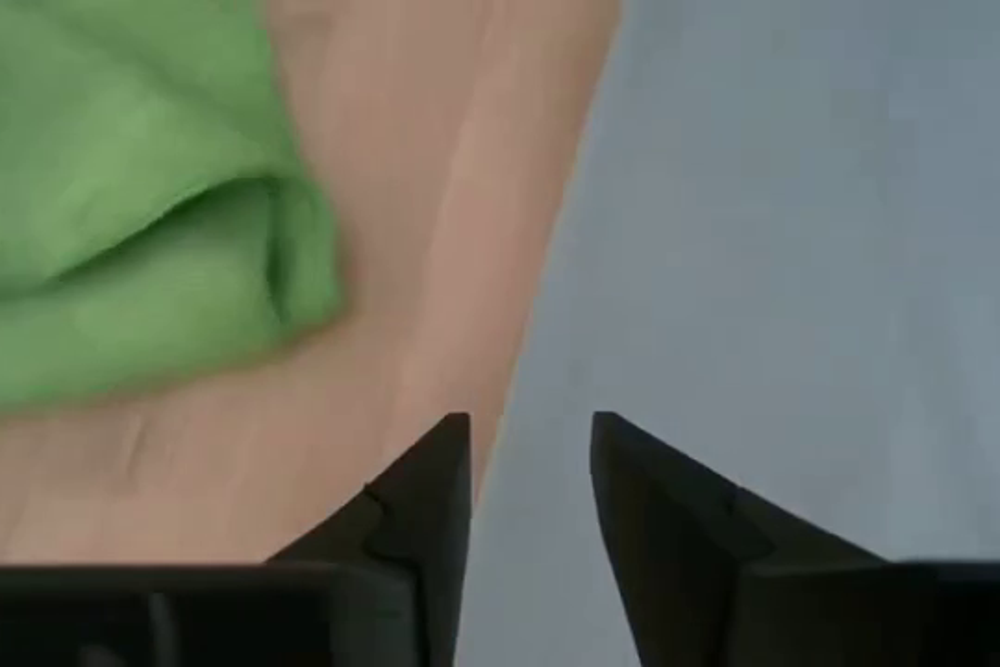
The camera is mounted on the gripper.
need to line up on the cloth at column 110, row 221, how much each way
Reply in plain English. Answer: The in-plane displacement between the gripper axis and the cloth at column 110, row 221 amounts to 10.2 centimeters to the left and 3.2 centimeters up.
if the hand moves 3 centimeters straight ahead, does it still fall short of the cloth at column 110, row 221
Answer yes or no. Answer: Yes.
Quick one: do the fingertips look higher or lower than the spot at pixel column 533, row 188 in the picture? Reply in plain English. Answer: The fingertips are lower in the picture.
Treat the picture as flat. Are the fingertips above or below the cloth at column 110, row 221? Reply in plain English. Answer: The fingertips appear below the cloth at column 110, row 221 in the picture.
